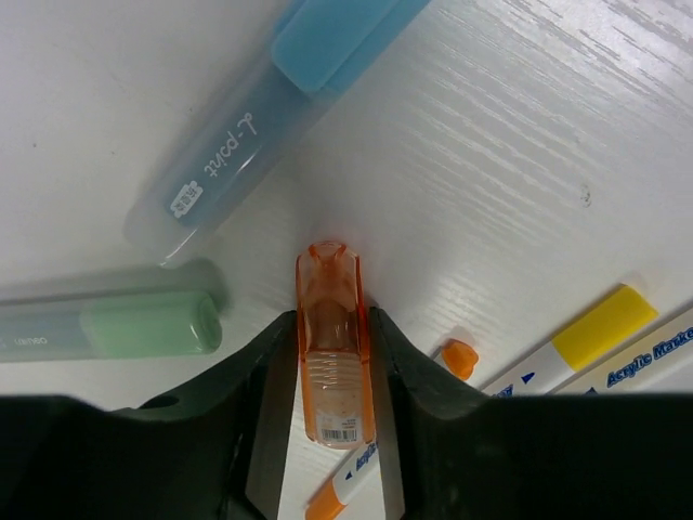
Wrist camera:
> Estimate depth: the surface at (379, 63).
10.8 centimeters.
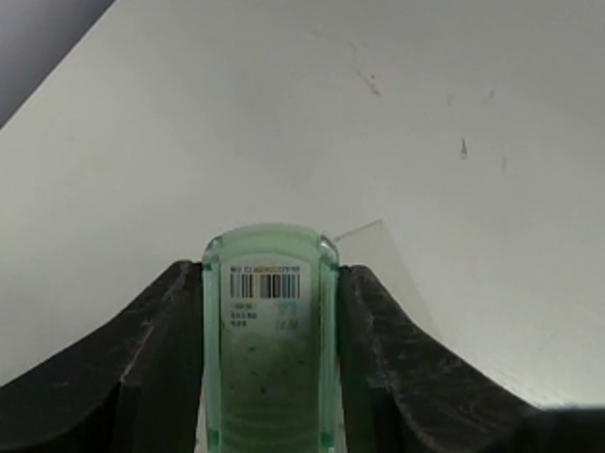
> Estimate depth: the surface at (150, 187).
32.8 centimeters.
